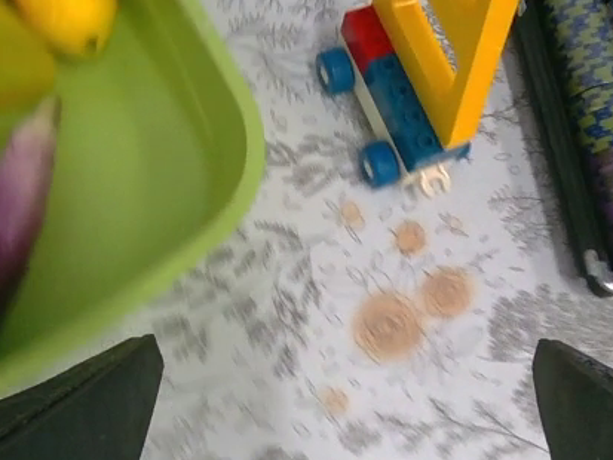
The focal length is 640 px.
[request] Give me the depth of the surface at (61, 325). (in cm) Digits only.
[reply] 34.0
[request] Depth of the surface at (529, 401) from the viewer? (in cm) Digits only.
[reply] 35.1
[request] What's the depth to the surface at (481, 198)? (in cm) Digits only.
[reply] 38.6
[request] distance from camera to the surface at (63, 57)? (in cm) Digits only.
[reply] 38.4
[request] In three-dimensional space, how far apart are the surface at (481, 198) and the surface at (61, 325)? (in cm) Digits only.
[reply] 24.9
